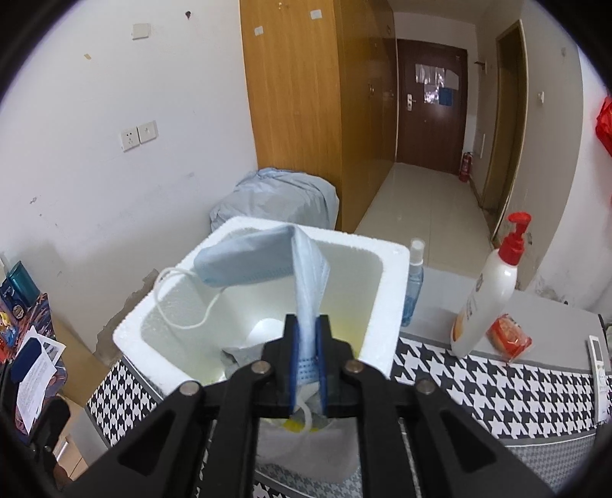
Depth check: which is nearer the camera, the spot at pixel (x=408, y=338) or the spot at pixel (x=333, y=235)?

spot at pixel (x=333, y=235)

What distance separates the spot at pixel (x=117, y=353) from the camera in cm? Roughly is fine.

76

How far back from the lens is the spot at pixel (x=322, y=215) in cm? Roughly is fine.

123

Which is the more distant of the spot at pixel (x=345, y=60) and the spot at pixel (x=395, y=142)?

spot at pixel (x=395, y=142)

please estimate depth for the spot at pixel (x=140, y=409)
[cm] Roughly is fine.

21

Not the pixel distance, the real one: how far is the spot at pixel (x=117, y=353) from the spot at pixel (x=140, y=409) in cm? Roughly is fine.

89

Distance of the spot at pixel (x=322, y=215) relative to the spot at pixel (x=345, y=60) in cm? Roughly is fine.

90

